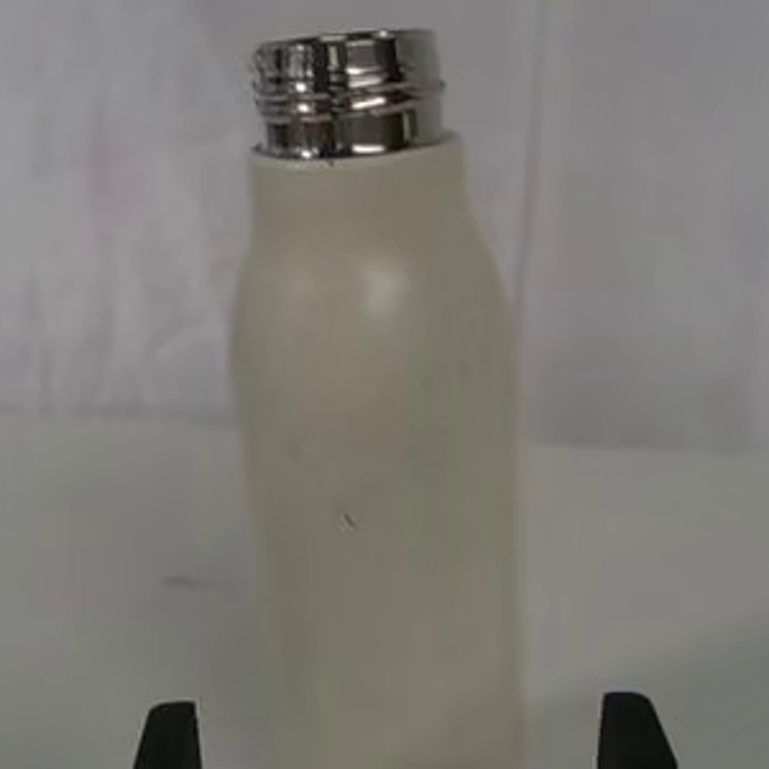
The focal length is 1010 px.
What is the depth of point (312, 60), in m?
0.202
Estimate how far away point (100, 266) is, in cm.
65.0
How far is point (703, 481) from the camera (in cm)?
49.7
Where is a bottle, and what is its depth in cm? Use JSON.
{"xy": [371, 325], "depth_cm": 20.5}
